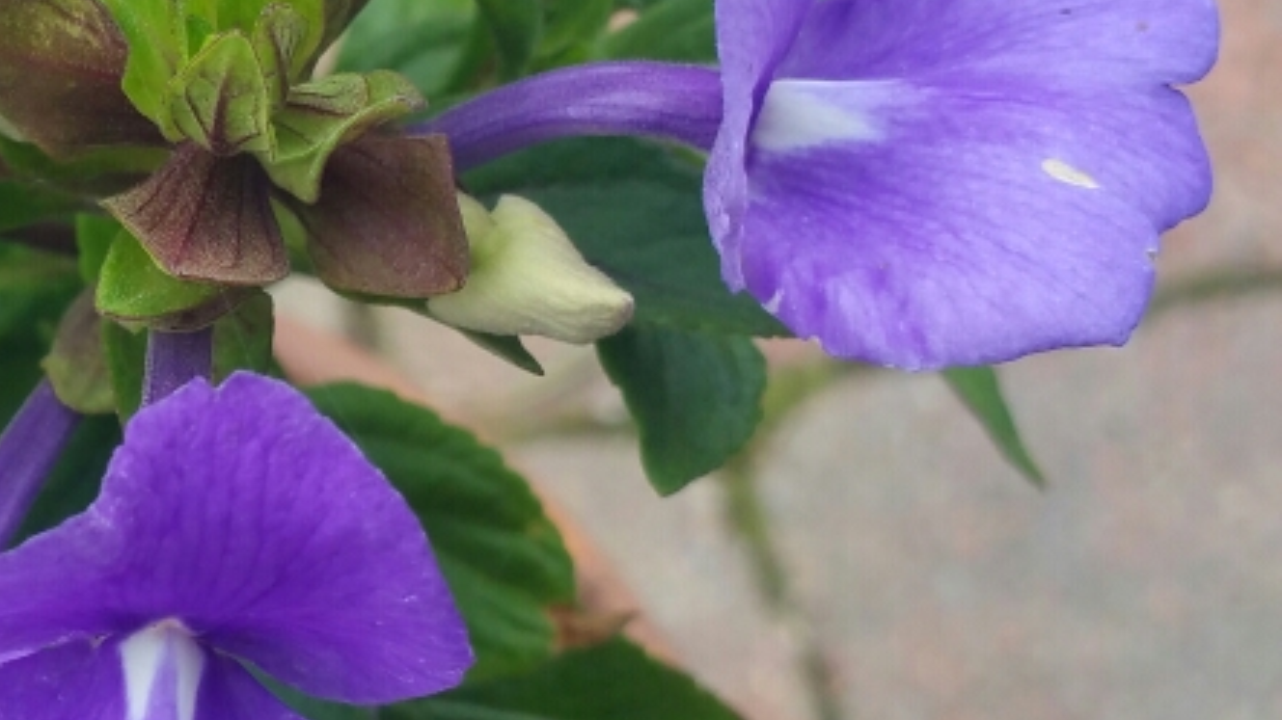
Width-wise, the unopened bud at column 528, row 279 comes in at 0.3 in.
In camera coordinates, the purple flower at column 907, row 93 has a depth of 8.9 in.
